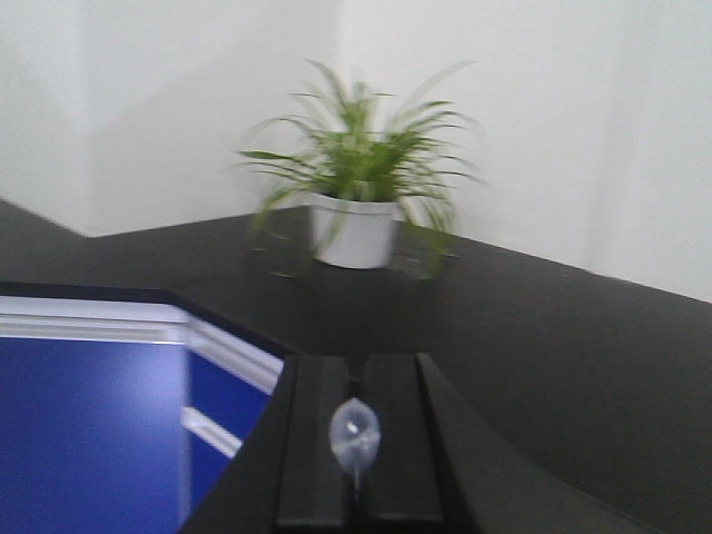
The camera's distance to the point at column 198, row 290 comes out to 836 millimeters.
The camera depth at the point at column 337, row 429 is 90 millimeters.
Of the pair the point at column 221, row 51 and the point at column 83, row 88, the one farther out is the point at column 221, row 51.
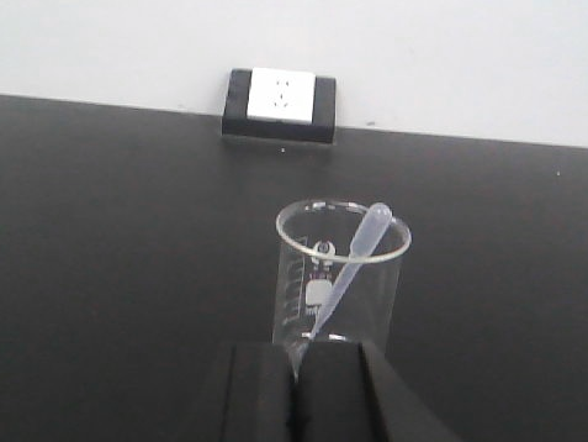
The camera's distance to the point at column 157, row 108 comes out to 865 millimeters.
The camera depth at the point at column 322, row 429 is 88 millimeters.
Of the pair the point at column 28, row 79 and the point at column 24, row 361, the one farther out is the point at column 28, row 79.
